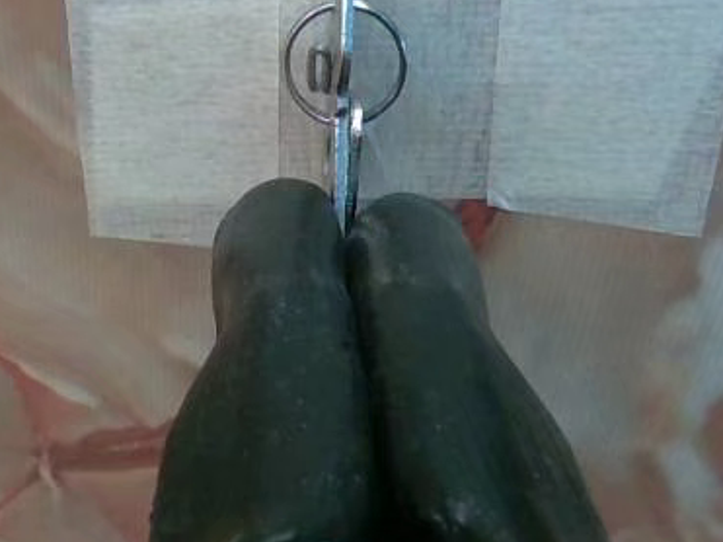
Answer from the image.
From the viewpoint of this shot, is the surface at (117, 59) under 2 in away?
no
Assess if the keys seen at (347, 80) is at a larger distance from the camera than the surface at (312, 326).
yes
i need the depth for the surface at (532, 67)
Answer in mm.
Approximately 112 mm.
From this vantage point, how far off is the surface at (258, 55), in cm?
The depth is 11.2 cm.
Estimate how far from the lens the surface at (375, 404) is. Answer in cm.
I'd say 6.7 cm.
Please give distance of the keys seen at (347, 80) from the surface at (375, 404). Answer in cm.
Somewhere around 5.9 cm.
